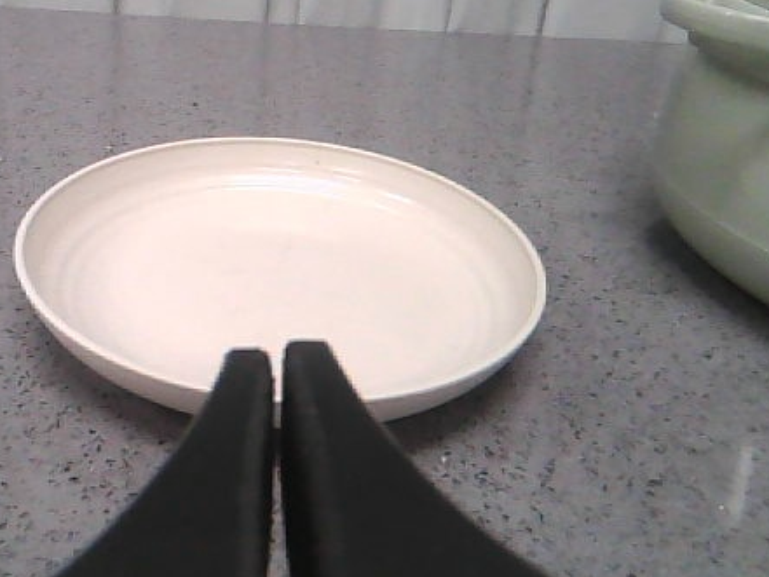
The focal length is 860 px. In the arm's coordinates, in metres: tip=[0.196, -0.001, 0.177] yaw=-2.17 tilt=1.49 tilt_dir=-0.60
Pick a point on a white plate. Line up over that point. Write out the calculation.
White plate: at (272, 267)
Spot straight below the gripper: below the picture
Error right in the picture ≈ 0.011 m
Error up in the picture ≈ 0.204 m
Picture right, in the arm's axes = (cos(yaw), sin(yaw)) = (cos(-2.17), sin(-2.17)) = (-0.564, -0.826)
Picture up, in the arm's axes = (-sin(yaw), cos(yaw)) = (0.826, -0.564)
Move = error right × picture right + error up × picture up = 0.011 × (-0.564, -0.826) + 0.204 × (0.826, -0.564) = (0.162, -0.124) m
Target = tip + move = (0.196, -0.001) + (0.162, -0.124) = (0.358, -0.125) m
Distance to move = √(0.162² + (-0.124)²) = 0.204 m
Lined up to begin with (within 0.02 m)? 0.204 ≥ 0.02, so no
